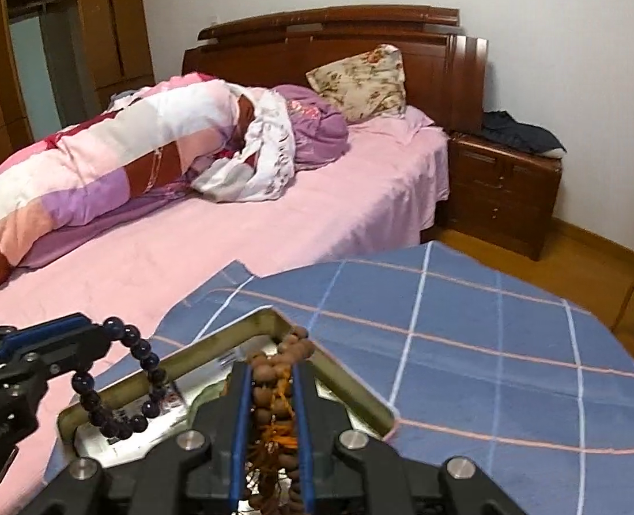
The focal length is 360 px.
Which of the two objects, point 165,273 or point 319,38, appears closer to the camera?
point 165,273

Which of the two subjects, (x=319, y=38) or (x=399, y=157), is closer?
(x=399, y=157)

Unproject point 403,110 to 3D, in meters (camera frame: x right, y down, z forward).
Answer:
(0.402, -0.657, 1.458)

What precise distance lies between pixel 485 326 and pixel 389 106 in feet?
4.36

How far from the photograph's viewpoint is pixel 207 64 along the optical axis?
210.9 cm

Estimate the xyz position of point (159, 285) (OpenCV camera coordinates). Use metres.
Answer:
(-0.293, 0.050, 0.616)

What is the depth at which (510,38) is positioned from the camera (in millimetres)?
1311

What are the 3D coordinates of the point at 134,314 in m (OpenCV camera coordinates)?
(-0.316, 0.096, 0.549)

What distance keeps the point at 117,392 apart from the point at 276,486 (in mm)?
168

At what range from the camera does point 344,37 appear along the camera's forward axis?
1604mm

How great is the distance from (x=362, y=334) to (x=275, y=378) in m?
0.21

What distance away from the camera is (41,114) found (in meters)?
2.40

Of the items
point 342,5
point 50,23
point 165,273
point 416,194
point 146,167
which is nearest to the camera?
point 165,273

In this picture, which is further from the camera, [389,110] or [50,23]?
[50,23]

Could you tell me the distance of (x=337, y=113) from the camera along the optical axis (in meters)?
1.16

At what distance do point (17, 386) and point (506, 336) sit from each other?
371 mm

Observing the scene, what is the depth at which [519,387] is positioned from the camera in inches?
10.20

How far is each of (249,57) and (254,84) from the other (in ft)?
0.65

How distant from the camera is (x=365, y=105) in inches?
56.59

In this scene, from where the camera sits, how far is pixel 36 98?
7.538ft

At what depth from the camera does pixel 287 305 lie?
347 millimetres

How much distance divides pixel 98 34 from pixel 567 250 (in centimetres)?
351.8

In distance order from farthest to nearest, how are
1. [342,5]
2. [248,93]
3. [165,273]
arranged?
[342,5] > [248,93] > [165,273]
